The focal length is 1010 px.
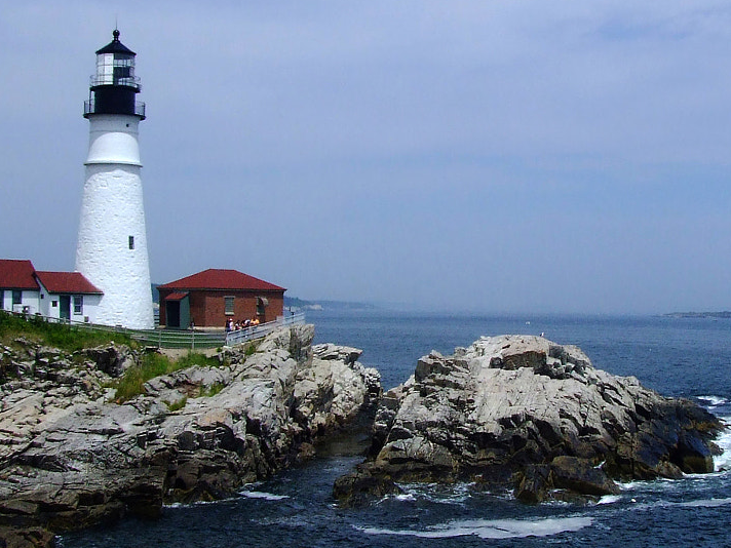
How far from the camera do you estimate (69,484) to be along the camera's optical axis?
40.5 metres

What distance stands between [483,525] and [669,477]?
506 inches

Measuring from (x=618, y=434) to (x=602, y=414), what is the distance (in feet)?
4.38

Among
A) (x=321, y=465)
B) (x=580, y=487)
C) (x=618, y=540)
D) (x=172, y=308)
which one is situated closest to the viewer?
(x=618, y=540)

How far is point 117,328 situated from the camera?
183 feet

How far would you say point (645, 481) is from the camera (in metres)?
46.3

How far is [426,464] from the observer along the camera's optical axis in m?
46.7

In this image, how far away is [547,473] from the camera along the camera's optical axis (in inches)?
1743

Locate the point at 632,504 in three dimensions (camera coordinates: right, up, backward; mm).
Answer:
(11567, -9980, -42084)

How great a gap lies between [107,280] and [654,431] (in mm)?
31669

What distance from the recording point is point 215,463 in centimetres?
4491

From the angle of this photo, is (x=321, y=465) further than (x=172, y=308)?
No

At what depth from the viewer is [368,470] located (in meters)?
46.6

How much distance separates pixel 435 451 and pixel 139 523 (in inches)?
574

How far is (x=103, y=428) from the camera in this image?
43.0m

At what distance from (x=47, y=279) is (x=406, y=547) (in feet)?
98.5

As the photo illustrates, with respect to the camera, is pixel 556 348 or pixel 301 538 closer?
pixel 301 538

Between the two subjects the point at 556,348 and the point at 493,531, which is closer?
the point at 493,531

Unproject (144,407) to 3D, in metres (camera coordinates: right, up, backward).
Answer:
(-9.78, -6.05, -45.43)

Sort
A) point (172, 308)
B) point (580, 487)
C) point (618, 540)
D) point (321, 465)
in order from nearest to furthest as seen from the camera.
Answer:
1. point (618, 540)
2. point (580, 487)
3. point (321, 465)
4. point (172, 308)

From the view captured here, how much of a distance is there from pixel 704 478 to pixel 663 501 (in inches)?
236

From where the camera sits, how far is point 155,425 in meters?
44.9

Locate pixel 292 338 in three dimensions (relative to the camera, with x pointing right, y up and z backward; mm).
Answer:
(-4175, -3822, -58804)
